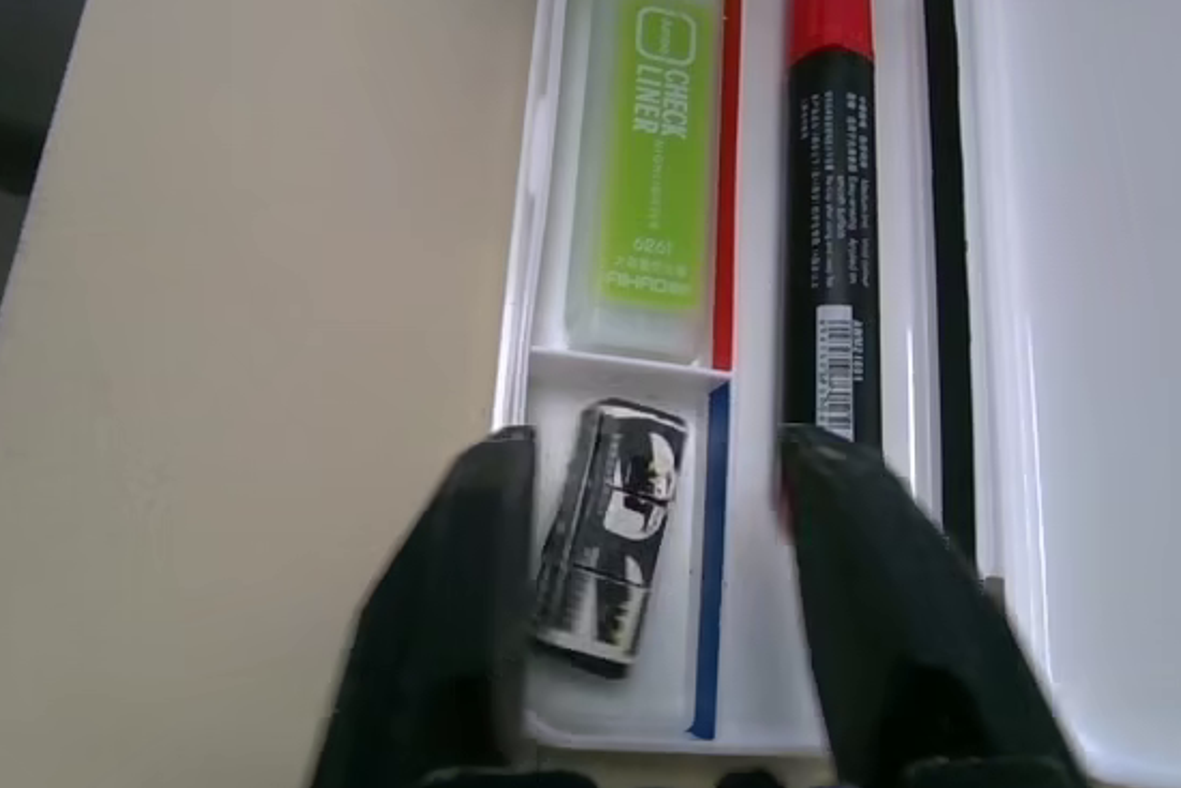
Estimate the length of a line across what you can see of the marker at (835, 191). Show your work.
True span: about 1.6 cm
Opposite edges: (788, 193), (874, 191)
Span in pixels = sqrt((874 - 788)^2 + (193 - 191)^2) = 86 px
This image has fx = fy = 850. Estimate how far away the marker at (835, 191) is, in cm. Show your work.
Distance from the camera = focal length * true span / span in pixels = 850 * 1.6 / 86 = 15.8 cm
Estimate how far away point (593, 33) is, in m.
0.163
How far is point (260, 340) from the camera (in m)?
0.142
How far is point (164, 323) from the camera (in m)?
0.139
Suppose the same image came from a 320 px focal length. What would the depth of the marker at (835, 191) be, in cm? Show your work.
Distance from the camera = focal length * true span / span in pixels = 320 * 1.6 / 86 = 6.0 cm
